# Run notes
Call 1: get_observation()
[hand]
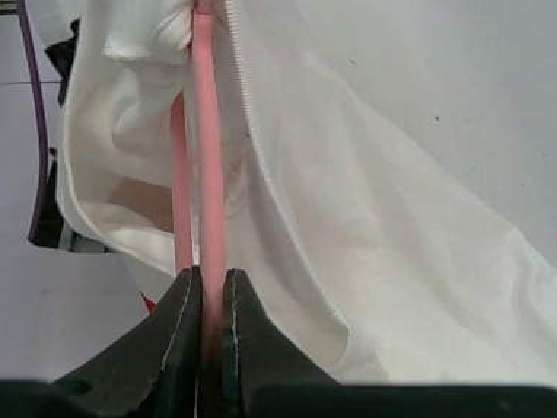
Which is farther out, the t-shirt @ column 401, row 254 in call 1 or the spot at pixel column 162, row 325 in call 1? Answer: The t-shirt @ column 401, row 254 in call 1
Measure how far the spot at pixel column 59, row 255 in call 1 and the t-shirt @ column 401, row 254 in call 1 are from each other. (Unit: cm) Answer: 28.2 cm
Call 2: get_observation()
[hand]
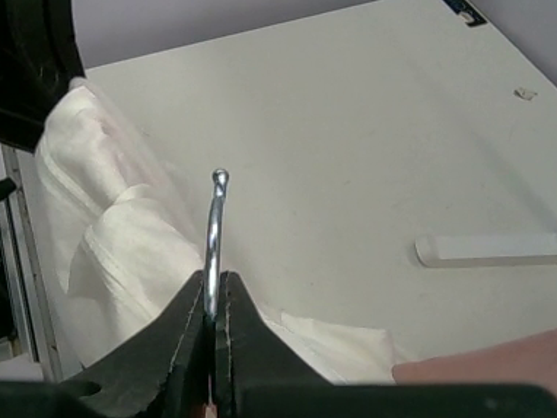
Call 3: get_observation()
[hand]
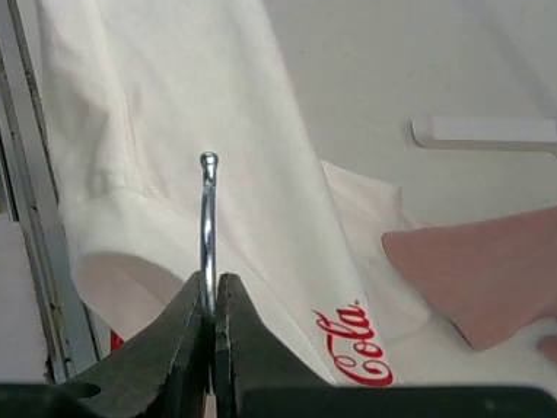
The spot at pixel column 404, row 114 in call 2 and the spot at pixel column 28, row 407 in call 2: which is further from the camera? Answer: The spot at pixel column 404, row 114 in call 2
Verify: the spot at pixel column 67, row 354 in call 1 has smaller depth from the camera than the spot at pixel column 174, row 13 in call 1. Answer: No
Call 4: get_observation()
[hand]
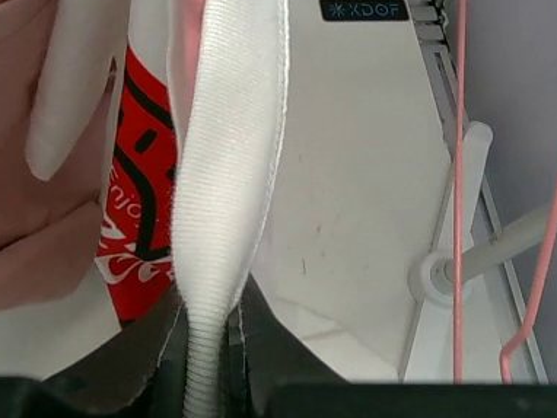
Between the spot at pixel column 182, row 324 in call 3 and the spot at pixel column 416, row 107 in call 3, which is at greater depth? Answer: The spot at pixel column 416, row 107 in call 3
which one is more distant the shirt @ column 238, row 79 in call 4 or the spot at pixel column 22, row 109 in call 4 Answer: The spot at pixel column 22, row 109 in call 4
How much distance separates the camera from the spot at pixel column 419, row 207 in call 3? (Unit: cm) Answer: 59.3 cm
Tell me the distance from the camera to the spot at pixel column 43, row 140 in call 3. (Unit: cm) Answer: 58.4 cm
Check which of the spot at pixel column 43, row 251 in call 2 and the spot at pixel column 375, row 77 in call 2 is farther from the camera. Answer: The spot at pixel column 375, row 77 in call 2
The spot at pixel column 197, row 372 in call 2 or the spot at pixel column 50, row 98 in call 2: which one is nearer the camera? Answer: The spot at pixel column 197, row 372 in call 2
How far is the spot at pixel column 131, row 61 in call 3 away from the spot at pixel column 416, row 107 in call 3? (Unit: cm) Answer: 47.9 cm
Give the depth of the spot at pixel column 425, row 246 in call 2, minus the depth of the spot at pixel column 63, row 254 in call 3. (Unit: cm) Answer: 10.1 cm
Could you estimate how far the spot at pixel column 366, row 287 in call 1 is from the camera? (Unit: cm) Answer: 44.4 cm
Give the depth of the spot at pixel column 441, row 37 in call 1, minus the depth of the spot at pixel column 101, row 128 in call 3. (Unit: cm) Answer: 45.8 cm
